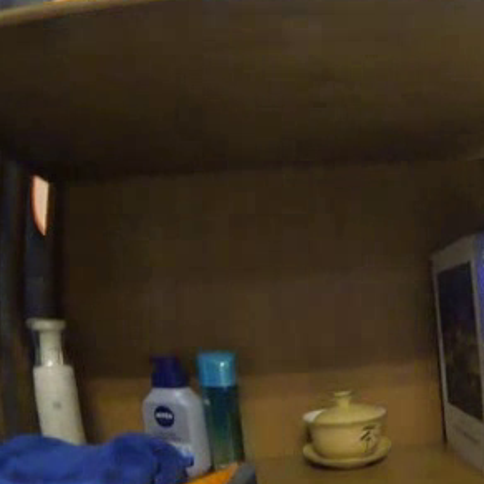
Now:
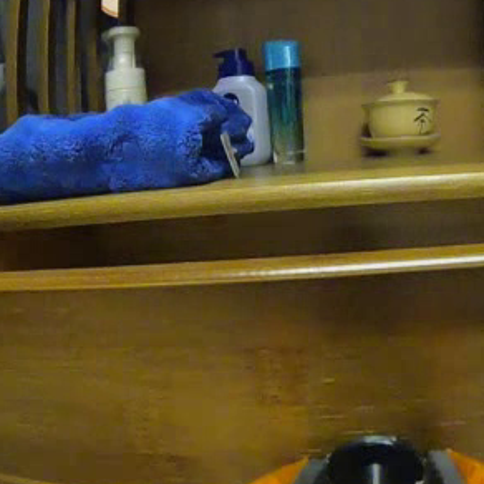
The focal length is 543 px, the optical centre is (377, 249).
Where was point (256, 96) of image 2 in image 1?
[192, 412]
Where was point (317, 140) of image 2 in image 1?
[258, 441]
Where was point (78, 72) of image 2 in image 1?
[3, 364]
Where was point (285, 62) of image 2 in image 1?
[221, 379]
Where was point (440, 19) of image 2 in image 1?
[386, 303]
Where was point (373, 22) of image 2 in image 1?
[315, 309]
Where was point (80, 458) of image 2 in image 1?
out of view
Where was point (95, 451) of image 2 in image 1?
out of view
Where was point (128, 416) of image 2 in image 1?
out of view
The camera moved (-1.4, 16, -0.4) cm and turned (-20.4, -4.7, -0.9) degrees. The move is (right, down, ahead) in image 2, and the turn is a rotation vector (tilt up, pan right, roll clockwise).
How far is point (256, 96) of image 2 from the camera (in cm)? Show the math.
Match in image 1: (192, 412)
Lens distortion: too large to triangulate
Depth ≈ 49.9 cm
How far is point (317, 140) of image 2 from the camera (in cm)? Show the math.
Match in image 1: (258, 441)
Lens distortion: too large to triangulate
Depth ≈ 58.7 cm
